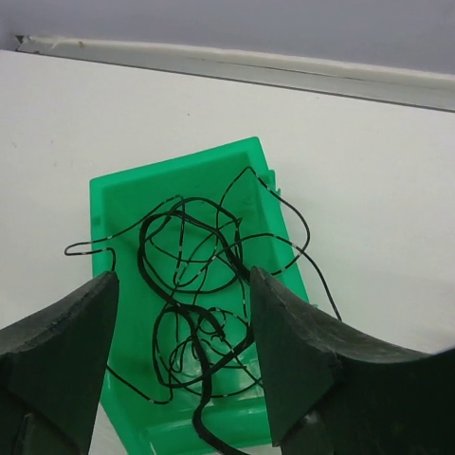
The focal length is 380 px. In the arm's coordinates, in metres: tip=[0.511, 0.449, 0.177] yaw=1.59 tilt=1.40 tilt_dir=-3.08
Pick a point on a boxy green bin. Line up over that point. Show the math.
Boxy green bin: at (149, 428)
Spot straight below the gripper: (229, 350)
Error right in the image ≈ -0.044 m
Error up in the image ≈ -0.049 m
Image right, in the arm's axes = (cos(yaw), sin(yaw)) = (cos(1.59), sin(1.59)) = (-0.019, 1.000)
Image up, in the arm's axes = (-sin(yaw), cos(yaw)) = (-1.000, -0.019)
Move = error right * image right + error up * image up = -0.044 * (-0.019, 1.000) + (-0.049) * (-1.000, -0.019) = (0.050, -0.043) m
Target = tip + move = (0.511, 0.449) + (0.050, -0.043) = (0.561, 0.406) m
Length of the move = sqrt(0.050^2 + (-0.043)^2) = 0.066 m
Already lined up (within 0.02 m)? 0.066 >= 0.02, so no
